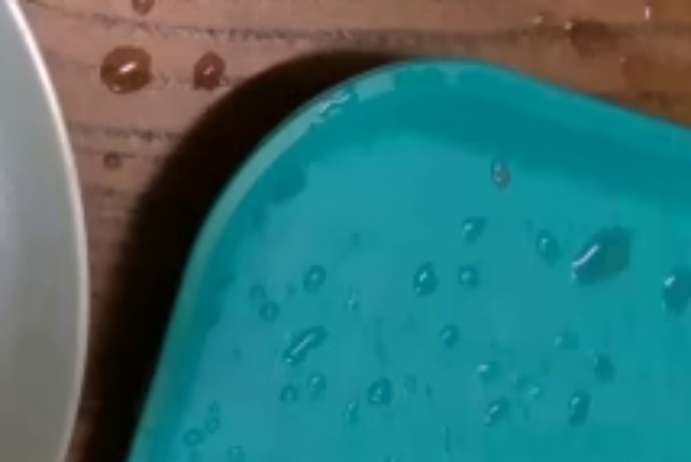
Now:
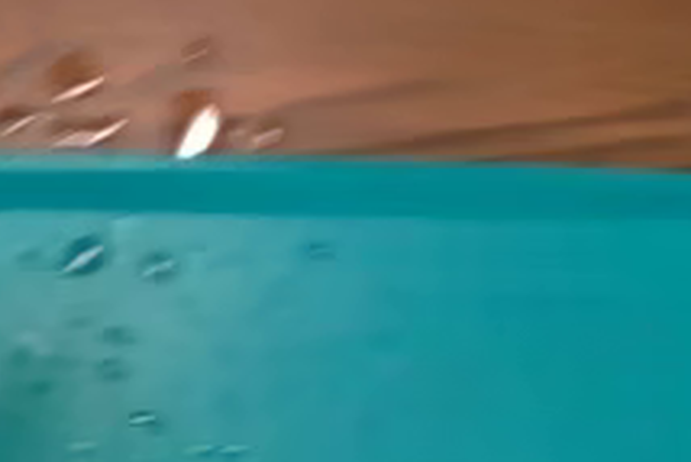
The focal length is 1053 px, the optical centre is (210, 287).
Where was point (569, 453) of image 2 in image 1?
out of view
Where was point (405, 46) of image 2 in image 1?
out of view
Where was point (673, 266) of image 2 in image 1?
out of view
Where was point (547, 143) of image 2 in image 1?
out of view
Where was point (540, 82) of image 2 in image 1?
out of view
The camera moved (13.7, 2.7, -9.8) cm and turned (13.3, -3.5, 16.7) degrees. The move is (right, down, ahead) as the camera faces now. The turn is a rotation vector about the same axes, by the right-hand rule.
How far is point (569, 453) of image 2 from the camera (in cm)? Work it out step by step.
Match in image 1: out of view, so can't triangulate
Estimated depth ≈ 36.6 cm
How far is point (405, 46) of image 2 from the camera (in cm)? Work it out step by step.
Match in image 1: out of view, so can't triangulate
Estimated depth ≈ 35.4 cm
